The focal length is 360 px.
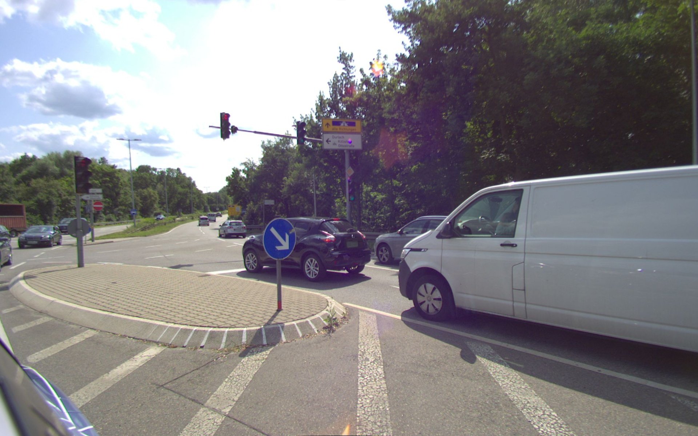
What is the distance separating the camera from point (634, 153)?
1212 centimetres

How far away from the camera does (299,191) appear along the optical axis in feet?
106

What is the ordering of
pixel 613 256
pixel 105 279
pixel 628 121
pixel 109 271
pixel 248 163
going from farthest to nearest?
pixel 248 163
pixel 628 121
pixel 109 271
pixel 105 279
pixel 613 256

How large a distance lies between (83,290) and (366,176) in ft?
53.5

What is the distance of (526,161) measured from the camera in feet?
47.3

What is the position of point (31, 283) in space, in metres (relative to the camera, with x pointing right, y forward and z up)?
(-7.48, 8.70, -1.56)

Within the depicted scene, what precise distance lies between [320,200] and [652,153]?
22031 millimetres

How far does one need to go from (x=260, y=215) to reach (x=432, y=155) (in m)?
27.5

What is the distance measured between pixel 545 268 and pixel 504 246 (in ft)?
1.63

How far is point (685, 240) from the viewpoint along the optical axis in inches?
127

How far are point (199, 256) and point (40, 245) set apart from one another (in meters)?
16.5

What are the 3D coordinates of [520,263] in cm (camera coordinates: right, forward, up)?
(204, 419, -53)

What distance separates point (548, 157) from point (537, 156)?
103 cm

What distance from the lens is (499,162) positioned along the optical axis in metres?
15.0

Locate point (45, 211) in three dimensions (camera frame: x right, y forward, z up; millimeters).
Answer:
(-46868, 56992, 830)

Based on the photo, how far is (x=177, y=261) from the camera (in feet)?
46.5

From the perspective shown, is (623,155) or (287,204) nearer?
(623,155)

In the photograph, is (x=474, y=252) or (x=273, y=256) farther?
(x=273, y=256)

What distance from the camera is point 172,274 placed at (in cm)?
978

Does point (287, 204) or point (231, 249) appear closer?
point (231, 249)

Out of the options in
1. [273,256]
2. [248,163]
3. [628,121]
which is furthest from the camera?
[248,163]

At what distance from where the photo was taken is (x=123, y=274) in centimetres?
1011

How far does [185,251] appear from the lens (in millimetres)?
19393
